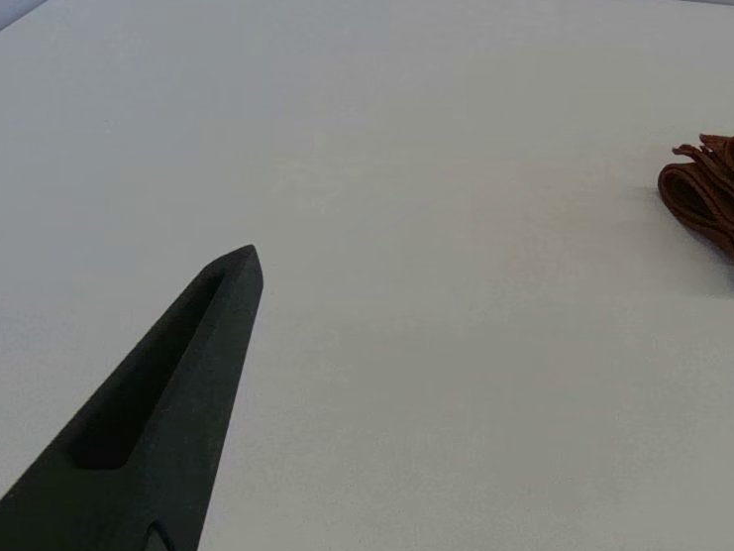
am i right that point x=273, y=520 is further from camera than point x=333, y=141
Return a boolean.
False

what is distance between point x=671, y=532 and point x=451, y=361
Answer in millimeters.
Approx. 96 millimetres.

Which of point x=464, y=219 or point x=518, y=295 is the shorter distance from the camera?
Point x=518, y=295.

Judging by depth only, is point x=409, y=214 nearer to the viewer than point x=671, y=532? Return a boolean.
False

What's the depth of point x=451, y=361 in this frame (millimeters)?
Approx. 239 millimetres.

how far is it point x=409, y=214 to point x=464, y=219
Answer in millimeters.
Approx. 27 millimetres.

